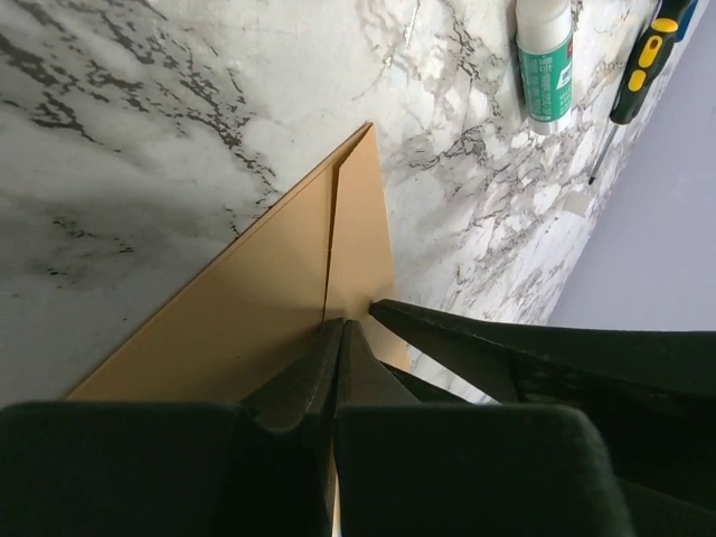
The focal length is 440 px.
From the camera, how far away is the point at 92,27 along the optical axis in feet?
0.198

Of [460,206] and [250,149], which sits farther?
[460,206]

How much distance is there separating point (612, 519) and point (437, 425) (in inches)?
0.51

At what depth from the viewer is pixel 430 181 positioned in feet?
0.540

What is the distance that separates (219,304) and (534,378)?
103mm

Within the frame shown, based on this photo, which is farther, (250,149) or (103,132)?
(250,149)

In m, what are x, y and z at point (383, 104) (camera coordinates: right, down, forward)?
(0.006, -0.047, 0.121)

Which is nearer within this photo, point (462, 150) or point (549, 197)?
point (462, 150)

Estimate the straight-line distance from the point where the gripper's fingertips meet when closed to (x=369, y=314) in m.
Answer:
0.024

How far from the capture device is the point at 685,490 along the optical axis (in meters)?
0.111

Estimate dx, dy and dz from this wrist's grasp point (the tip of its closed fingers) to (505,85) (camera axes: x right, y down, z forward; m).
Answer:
(0.066, -0.097, 0.031)

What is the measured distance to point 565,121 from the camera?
0.207m

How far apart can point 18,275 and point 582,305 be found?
0.826 meters

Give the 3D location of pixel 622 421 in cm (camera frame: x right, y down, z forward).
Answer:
(8.1, 4.6, 13.4)

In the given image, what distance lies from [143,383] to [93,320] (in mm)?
20

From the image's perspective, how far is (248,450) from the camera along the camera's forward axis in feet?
0.126

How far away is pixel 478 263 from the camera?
0.266 metres

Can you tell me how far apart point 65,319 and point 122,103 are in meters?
0.038

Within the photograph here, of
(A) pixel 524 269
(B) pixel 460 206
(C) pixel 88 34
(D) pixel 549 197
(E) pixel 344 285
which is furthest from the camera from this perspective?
(A) pixel 524 269

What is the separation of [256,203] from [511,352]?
0.297ft

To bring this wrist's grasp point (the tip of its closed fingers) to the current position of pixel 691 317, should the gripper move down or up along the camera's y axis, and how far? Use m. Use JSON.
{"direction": "down", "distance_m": 0.049}

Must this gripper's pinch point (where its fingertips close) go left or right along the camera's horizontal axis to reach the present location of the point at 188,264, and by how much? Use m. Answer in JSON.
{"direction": "left", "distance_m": 0.030}

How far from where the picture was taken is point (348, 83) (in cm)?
10.6

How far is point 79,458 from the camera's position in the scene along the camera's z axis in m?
0.031

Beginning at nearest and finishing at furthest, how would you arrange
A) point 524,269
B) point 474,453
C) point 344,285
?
point 474,453 → point 344,285 → point 524,269

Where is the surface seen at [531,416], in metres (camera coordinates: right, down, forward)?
(0.013, 0.011, 0.034)

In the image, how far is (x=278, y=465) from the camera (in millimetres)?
49
